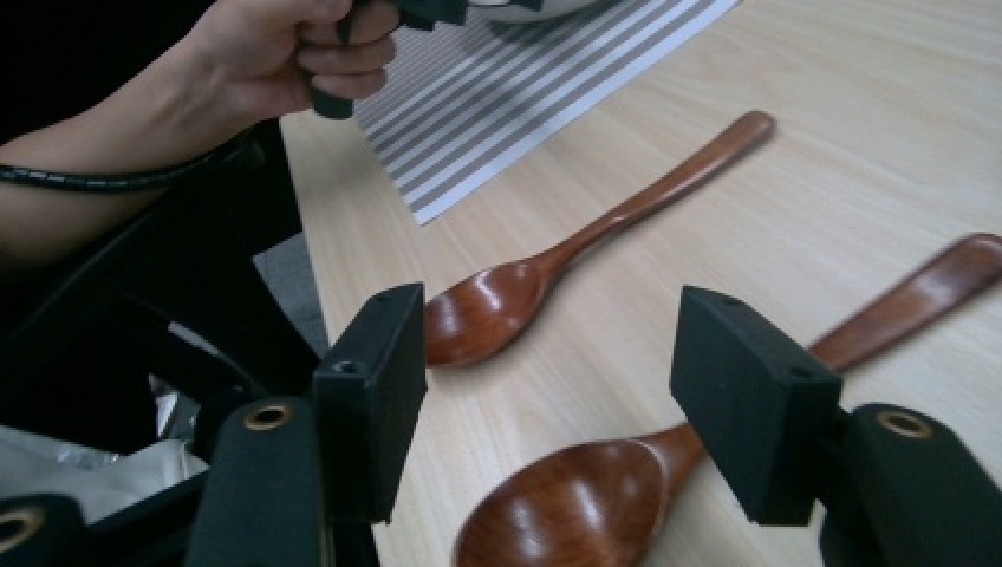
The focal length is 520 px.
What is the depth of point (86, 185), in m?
0.321
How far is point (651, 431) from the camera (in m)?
0.166
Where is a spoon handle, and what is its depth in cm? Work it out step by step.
Location: (752, 126)
Opposite edges: (555, 264), (772, 116)
Apparent size = sqrt((772 - 555)**2 + (264 - 116)**2) = 263 px
Real size ~ 11.1 cm
Distance = focal length * real size / apparent size = 520 * 11.1 / 263 = 21.9 cm
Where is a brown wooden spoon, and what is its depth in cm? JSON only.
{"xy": [575, 513], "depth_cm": 15.1}
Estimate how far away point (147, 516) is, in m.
0.065
